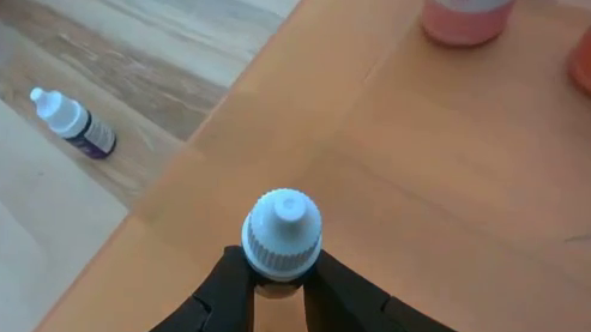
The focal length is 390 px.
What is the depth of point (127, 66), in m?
0.230
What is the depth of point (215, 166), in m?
0.186
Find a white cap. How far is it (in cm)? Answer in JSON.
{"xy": [282, 223], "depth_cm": 8.3}
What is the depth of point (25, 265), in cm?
19.8
